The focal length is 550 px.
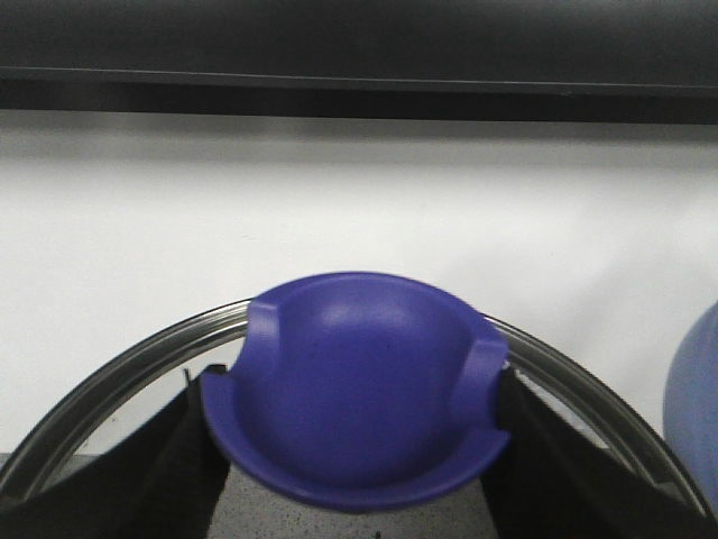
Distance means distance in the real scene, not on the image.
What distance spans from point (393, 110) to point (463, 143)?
95mm

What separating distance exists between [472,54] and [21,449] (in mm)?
282

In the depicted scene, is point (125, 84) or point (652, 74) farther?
point (652, 74)

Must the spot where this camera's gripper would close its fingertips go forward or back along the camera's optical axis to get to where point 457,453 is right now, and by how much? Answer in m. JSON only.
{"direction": "back", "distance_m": 0.018}

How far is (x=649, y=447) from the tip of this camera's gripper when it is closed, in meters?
0.11

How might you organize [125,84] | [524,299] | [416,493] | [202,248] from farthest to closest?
[524,299] → [202,248] → [125,84] → [416,493]

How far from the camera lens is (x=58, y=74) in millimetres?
295

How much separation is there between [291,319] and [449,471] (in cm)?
4.7

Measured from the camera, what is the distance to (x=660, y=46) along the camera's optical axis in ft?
1.08

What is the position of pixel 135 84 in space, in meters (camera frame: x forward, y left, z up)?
(0.299, 0.120, 0.087)

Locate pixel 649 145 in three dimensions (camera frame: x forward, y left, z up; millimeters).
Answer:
(404, -209, 74)

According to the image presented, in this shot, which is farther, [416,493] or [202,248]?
[202,248]

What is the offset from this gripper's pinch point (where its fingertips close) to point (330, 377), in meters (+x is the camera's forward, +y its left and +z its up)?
(0.001, 0.006, 0.005)

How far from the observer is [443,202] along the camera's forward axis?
41.0cm

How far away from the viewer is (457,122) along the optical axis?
1.280ft

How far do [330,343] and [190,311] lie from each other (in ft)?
1.09

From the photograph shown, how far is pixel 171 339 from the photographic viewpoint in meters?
0.18

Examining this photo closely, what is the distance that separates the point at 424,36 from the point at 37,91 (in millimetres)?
213

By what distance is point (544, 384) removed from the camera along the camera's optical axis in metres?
0.18

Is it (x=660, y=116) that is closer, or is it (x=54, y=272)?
(x=660, y=116)

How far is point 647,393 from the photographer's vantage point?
48.2cm

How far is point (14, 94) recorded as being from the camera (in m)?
0.30

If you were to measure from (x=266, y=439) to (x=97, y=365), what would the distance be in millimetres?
400

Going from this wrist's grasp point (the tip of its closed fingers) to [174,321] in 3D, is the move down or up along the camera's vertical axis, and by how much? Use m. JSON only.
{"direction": "down", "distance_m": 0.025}

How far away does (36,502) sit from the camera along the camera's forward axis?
6.8cm

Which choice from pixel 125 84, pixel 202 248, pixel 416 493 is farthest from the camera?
pixel 202 248

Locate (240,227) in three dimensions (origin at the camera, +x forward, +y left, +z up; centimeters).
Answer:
(40.7, 8.8, 1.5)
